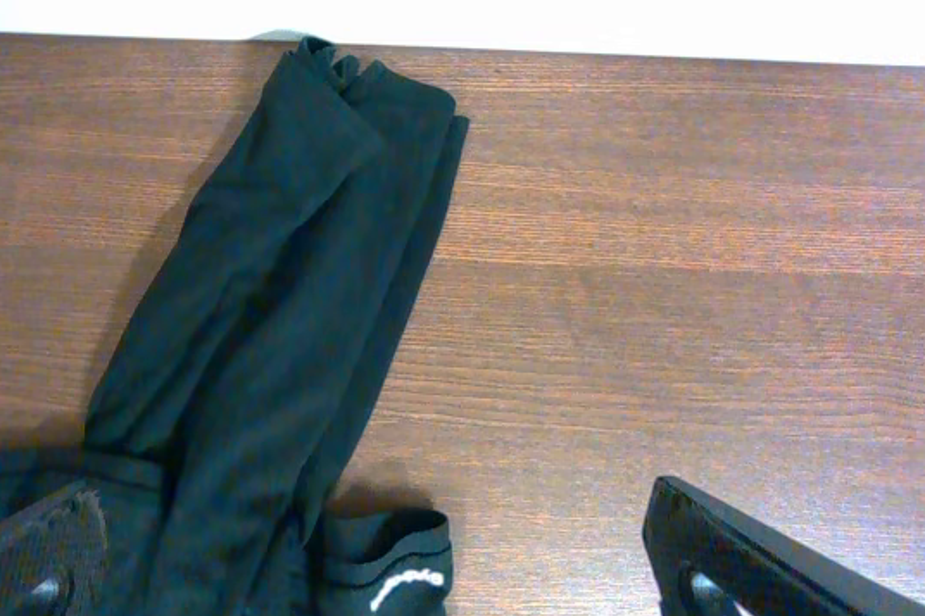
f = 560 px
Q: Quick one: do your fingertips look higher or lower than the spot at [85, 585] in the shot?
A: In the shot, the fingertips appear higher than the spot at [85, 585].
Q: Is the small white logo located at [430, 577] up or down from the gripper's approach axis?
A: For pointing at the small white logo located at [430, 577], the required vertical shift in the gripper's frame is down.
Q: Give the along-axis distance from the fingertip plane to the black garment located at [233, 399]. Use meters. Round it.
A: About 0.20 m.
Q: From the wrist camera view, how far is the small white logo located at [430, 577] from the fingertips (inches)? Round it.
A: approx 10 in
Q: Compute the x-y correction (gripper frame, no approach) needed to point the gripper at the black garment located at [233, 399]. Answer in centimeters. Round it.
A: In the end effector's frame, pointing the fingers straight at the black garment located at [233, 399] calls for a shift of 9 cm to the left and 12 cm down.
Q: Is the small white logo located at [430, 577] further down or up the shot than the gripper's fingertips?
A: The small white logo located at [430, 577] is further down in the shot.
